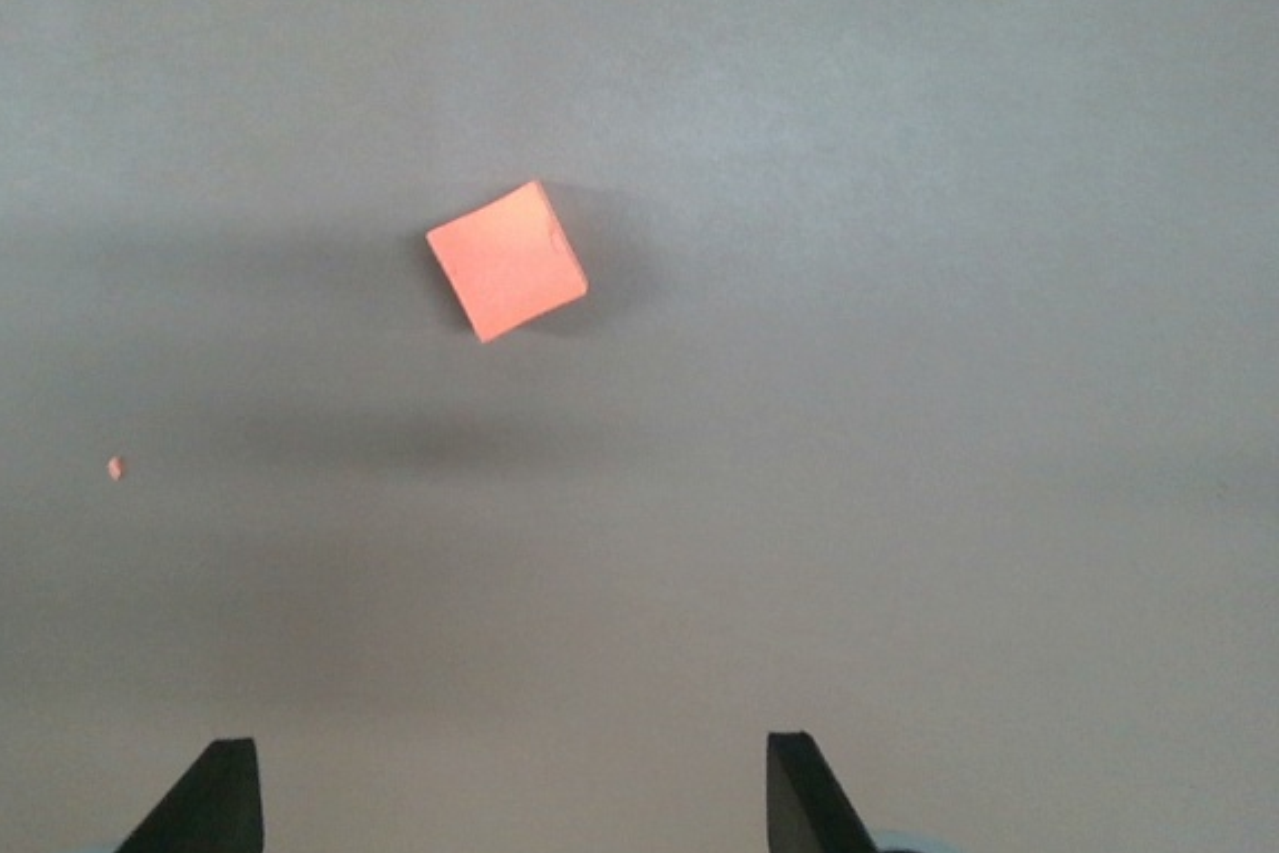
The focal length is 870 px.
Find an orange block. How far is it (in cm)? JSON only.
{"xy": [506, 259], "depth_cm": 43.8}
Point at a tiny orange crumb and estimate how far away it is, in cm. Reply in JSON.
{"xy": [119, 468], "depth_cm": 54.1}
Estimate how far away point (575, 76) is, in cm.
46.4
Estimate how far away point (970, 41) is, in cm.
44.8
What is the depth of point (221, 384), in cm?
52.3
